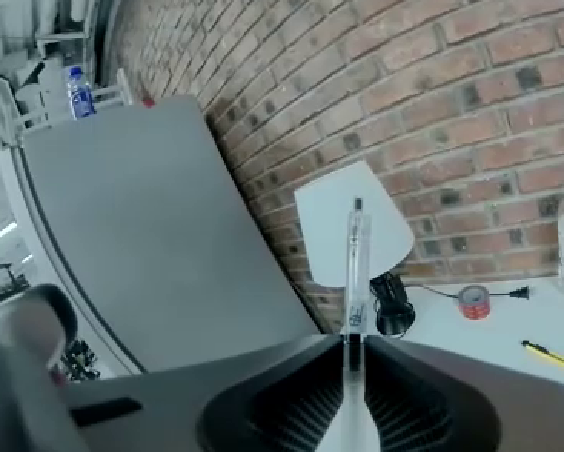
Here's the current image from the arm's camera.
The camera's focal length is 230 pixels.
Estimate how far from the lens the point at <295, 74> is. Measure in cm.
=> 49.3 cm
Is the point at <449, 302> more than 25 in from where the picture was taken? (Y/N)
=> N
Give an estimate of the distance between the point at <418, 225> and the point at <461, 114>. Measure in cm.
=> 25.5 cm
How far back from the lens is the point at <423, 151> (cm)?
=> 37.5 cm
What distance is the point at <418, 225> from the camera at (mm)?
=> 453 mm
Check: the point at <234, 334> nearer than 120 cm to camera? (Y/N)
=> Y
